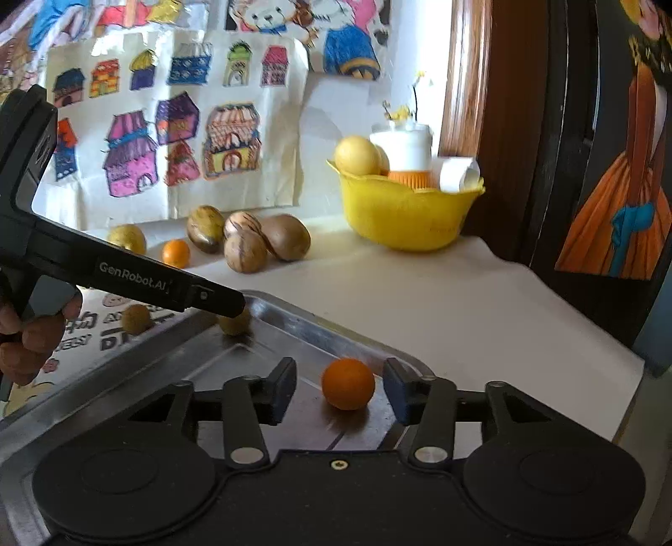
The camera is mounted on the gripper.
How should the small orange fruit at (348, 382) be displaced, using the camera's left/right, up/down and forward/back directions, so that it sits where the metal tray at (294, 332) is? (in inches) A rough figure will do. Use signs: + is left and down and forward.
(2, -1, 3)
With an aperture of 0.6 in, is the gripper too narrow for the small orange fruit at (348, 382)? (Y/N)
Y
